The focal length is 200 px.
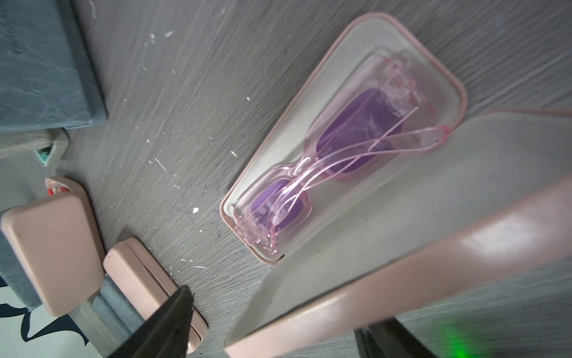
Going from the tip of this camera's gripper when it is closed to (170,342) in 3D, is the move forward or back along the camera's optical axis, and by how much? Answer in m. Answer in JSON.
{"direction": "back", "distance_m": 0.018}

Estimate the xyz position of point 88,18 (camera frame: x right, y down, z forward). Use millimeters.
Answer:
(-174, -139, 184)

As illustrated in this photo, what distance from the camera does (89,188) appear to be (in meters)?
0.29

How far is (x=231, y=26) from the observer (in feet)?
0.44

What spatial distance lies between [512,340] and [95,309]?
549mm

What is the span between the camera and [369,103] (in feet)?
0.38

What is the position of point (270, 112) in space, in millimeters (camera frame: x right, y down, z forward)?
(-5, -45, 143)

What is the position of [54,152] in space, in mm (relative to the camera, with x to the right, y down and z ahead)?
(-296, -35, 265)

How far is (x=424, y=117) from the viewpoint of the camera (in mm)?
108

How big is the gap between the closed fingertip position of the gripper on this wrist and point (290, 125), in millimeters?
98

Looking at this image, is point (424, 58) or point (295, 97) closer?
point (424, 58)

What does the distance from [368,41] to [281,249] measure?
154mm

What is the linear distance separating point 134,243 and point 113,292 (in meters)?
0.09

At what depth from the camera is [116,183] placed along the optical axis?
25.9cm

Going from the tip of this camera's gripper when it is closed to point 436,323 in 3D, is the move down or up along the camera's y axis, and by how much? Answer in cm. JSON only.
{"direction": "down", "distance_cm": 4.6}

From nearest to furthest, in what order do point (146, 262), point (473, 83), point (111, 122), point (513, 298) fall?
point (473, 83) → point (513, 298) → point (111, 122) → point (146, 262)

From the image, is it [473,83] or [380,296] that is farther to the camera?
[473,83]

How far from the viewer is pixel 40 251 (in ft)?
0.76

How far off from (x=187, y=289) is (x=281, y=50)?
0.14 metres

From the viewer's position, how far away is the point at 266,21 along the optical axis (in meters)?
0.12

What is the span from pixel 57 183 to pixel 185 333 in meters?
0.37

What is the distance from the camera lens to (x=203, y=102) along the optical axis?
163mm

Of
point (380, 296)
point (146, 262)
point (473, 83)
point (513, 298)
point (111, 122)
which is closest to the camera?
point (380, 296)

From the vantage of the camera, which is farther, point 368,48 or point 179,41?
point 179,41

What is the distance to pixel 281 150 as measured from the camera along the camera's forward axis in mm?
150

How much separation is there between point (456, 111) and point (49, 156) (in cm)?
43.4

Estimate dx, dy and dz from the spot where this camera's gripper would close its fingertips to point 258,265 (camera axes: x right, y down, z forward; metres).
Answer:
(-0.020, 0.030, 0.108)
